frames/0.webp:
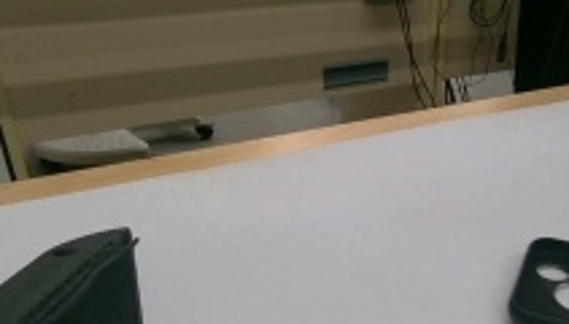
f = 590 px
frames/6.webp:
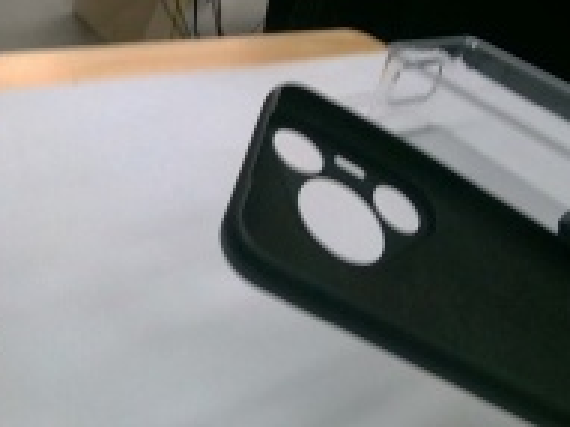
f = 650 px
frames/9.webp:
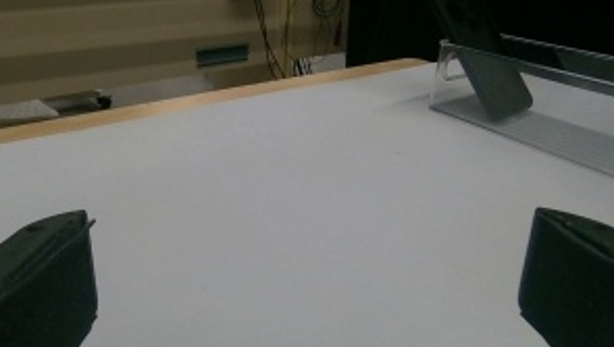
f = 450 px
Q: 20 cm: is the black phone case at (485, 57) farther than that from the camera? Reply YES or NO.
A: YES.
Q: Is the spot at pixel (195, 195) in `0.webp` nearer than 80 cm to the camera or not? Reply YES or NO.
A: YES.
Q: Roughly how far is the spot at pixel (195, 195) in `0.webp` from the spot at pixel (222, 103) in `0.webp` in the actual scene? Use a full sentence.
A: Measured point to point, the spot at pixel (195, 195) in `0.webp` and the spot at pixel (222, 103) in `0.webp` are 118.2 cm apart.
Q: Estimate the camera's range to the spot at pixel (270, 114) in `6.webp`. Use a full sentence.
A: The spot at pixel (270, 114) in `6.webp` appears at a camera distance of 18.7 cm.
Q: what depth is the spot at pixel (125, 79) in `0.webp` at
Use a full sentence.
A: The camera is separated from the spot at pixel (125, 79) in `0.webp` by 147.3 cm.
